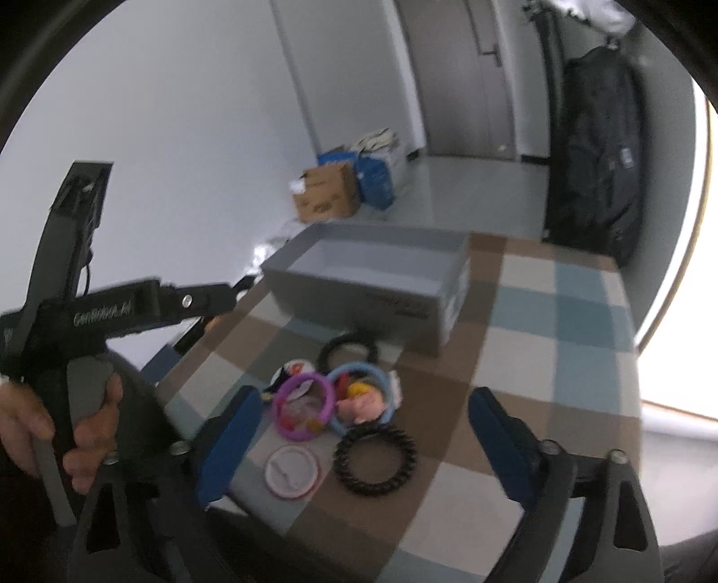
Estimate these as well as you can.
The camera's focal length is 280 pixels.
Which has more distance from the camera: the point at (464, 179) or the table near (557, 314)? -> point at (464, 179)
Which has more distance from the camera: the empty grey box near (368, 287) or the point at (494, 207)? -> point at (494, 207)
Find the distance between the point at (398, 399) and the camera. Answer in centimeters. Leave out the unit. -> 18.2
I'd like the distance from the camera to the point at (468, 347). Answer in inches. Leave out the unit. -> 8.4
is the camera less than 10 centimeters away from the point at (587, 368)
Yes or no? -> no
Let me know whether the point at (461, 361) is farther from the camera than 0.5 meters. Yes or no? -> no
